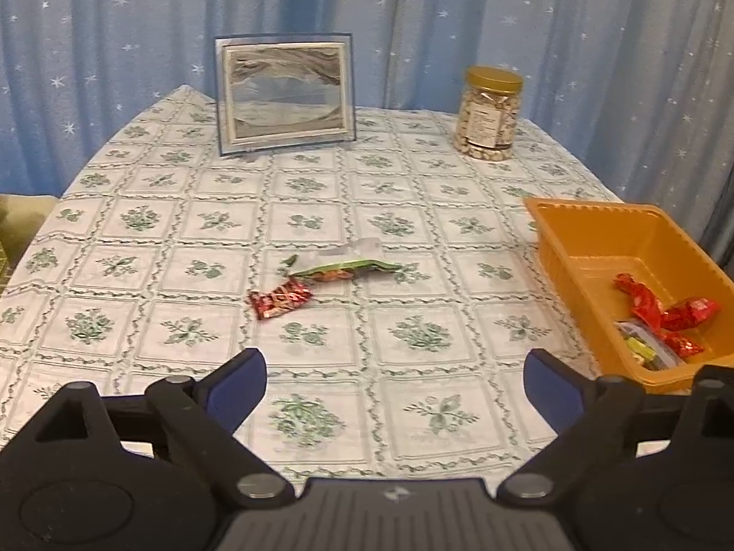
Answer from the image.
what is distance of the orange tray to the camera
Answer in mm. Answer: ~530 millimeters
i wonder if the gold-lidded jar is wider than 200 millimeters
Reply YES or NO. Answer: NO
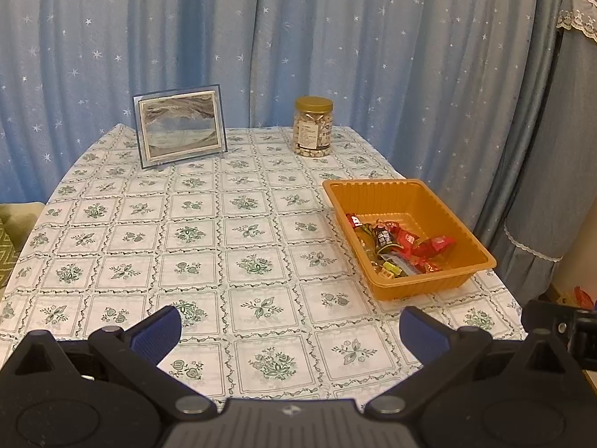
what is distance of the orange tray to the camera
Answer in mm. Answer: ~649 millimeters
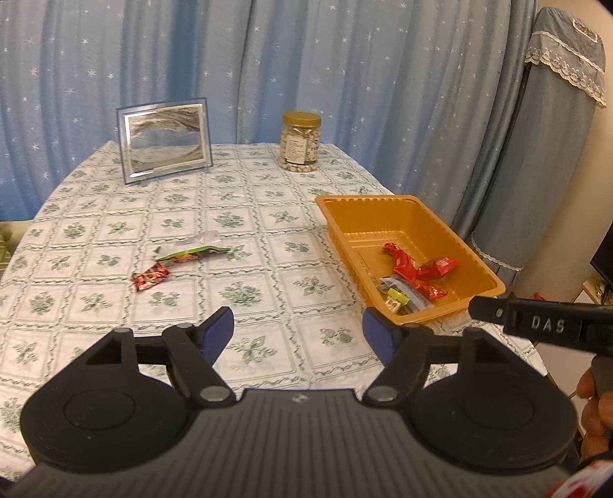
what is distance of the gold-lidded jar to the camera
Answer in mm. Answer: ~658 millimeters
